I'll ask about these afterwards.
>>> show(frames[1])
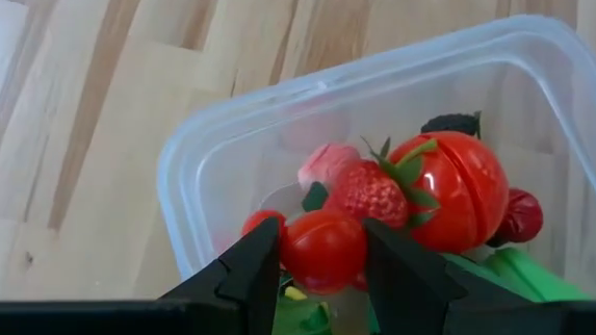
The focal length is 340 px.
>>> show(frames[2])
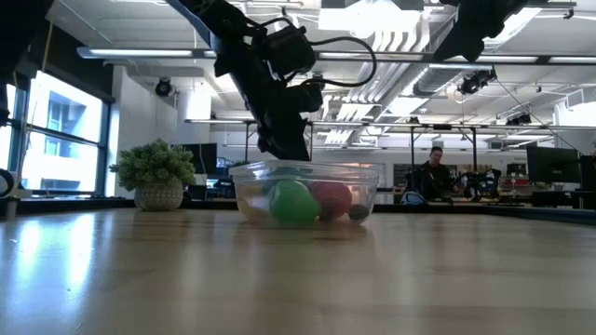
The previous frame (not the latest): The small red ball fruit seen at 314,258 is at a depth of 92 mm.
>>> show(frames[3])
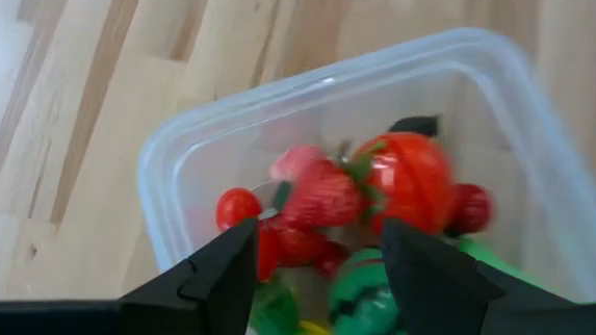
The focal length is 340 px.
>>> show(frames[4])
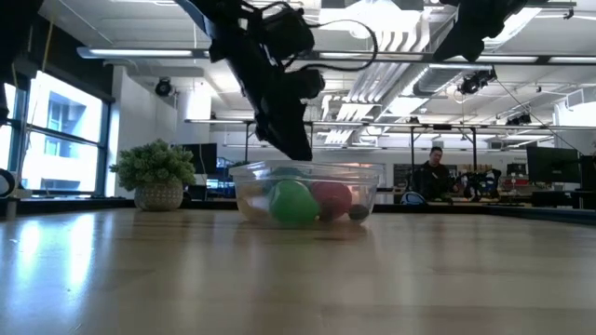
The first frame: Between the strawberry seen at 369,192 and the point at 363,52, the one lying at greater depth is the point at 363,52.
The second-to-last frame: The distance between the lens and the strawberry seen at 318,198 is 145 mm.
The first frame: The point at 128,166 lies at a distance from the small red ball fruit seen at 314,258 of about 130 mm.
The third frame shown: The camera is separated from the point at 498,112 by 216 mm.
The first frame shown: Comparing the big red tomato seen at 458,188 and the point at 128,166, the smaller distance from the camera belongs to the big red tomato seen at 458,188.
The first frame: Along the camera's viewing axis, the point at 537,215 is 150 mm out.
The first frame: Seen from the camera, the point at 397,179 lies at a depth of 133 mm.
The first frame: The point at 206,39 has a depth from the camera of 196 mm.
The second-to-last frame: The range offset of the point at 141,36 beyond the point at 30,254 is 33 mm.
